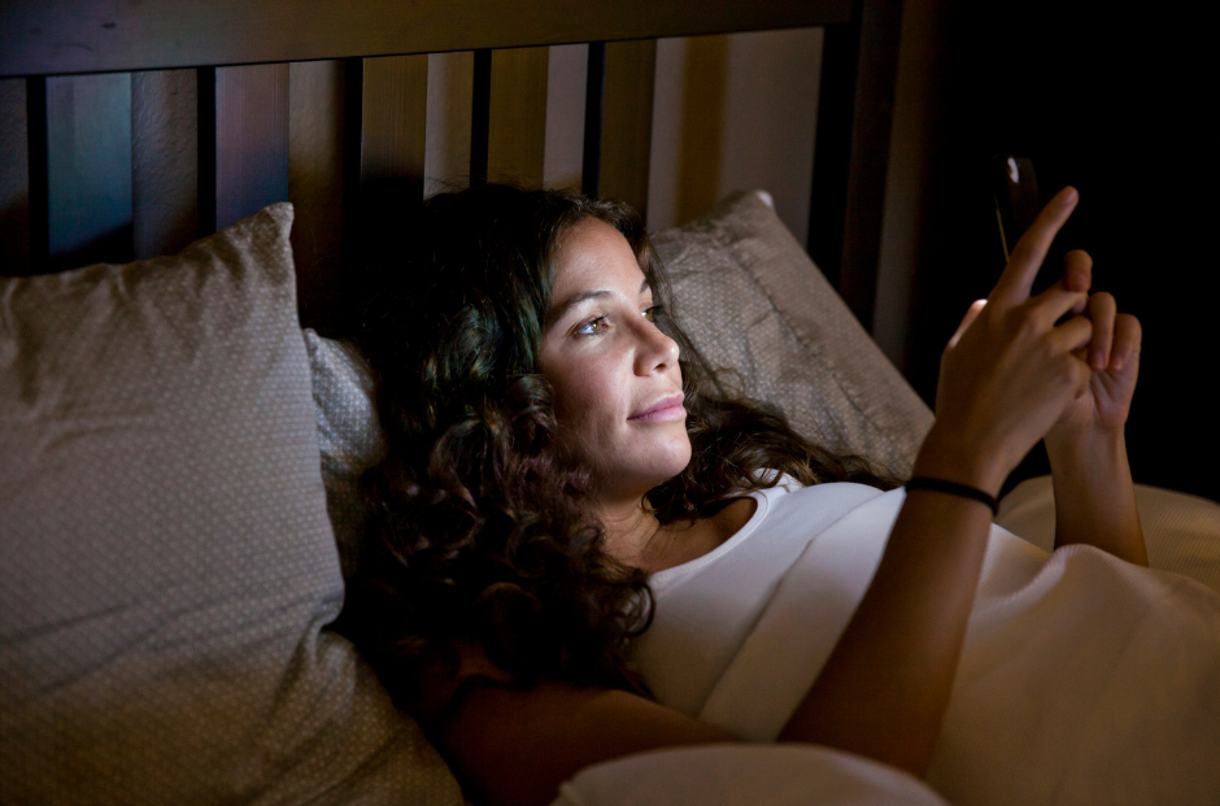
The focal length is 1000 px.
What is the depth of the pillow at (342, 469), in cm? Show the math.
Edges: (313, 329), (346, 577)
Real size ≈ 24.1 cm
Apparent size = √((346 − 313)² + (577 − 329)²) = 250 px
Depth = focal length × real size / apparent size = 1000 × 24.1 / 250 = 96.4 cm
